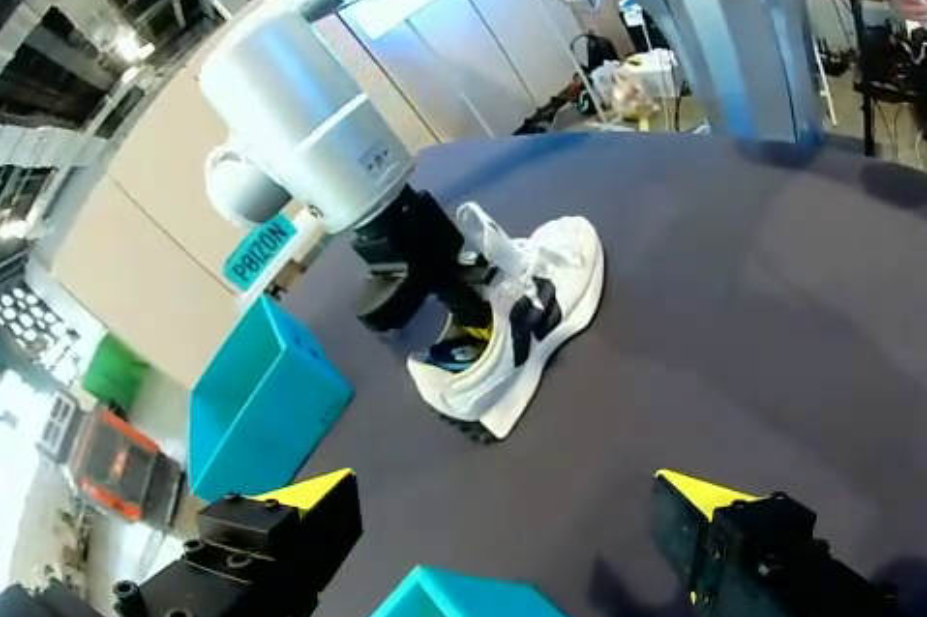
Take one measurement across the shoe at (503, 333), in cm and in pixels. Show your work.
Actual size: about 22.0 cm
Edge pixels: (474, 423), (538, 228)
Size in the image = sqrt((538 - 474)^2 + (423 - 228)^2) = 205 px
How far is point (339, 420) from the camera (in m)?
0.59
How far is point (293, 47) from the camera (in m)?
0.21
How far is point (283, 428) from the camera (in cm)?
53.7
